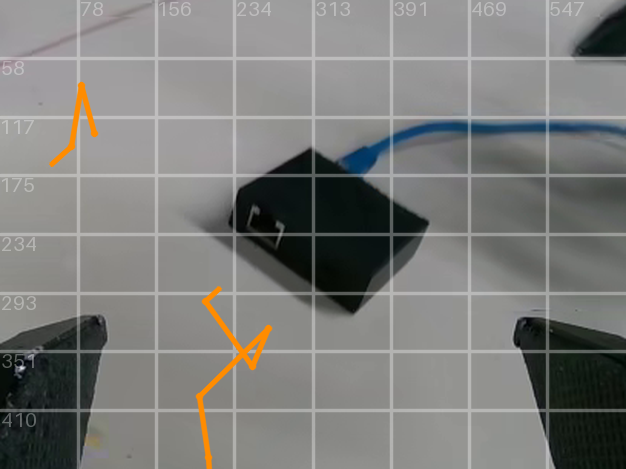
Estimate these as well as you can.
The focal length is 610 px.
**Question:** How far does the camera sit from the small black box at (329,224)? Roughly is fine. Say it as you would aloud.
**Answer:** Twenty-one centimetres

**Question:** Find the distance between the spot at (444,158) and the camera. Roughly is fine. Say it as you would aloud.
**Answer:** Twenty-nine centimetres

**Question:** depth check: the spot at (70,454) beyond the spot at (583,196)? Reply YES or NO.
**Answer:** NO

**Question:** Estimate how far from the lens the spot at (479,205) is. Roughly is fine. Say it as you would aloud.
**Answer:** Twenty-seven centimetres

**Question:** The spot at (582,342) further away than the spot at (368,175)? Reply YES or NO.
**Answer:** NO

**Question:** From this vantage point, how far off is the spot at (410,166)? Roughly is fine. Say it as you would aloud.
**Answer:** Twenty-seven centimetres

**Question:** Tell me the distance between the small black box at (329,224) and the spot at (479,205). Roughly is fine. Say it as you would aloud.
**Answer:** Nine centimetres

